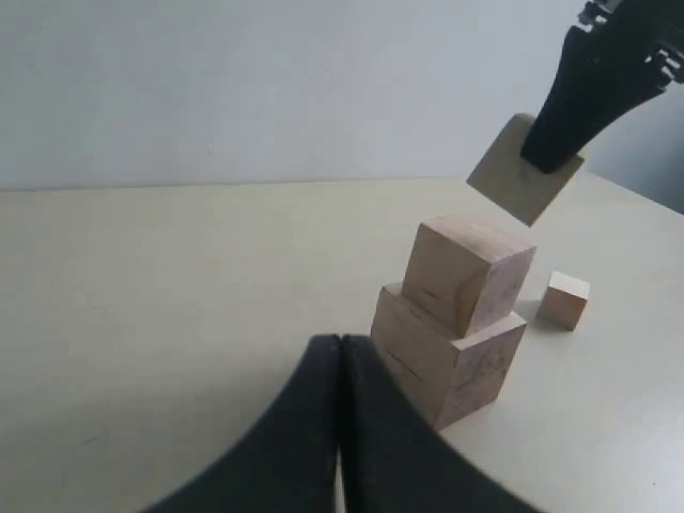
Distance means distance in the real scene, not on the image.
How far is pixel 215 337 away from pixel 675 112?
112.2cm

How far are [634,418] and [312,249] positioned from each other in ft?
1.143

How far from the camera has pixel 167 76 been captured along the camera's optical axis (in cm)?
64.1

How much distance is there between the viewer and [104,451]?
33.0 centimetres

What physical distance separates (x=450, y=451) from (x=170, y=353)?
0.380 metres

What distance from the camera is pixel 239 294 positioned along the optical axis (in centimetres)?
50.4

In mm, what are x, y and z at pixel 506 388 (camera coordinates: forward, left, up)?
(437, -137, -128)

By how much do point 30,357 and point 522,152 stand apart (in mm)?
372

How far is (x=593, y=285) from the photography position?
0.633 m

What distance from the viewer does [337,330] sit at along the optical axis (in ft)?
1.560

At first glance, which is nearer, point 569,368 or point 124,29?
point 569,368

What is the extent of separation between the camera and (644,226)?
851mm

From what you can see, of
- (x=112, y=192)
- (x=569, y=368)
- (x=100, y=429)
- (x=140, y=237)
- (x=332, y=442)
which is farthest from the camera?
(x=112, y=192)

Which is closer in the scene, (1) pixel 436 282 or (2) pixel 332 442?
(2) pixel 332 442

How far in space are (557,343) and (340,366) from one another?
0.468 meters

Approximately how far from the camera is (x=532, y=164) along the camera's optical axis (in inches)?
12.40

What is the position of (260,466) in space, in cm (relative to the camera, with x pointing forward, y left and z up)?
(6.7, 1.0, -3.0)

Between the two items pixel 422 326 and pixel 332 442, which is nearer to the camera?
pixel 332 442

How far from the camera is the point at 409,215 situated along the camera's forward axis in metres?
0.744

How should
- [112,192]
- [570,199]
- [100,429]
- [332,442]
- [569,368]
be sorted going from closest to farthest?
1. [332,442]
2. [100,429]
3. [569,368]
4. [112,192]
5. [570,199]

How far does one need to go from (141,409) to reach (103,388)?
1.39 inches

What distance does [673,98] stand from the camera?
1.101 m

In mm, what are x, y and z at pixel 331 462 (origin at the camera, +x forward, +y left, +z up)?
(72, 1, -31)
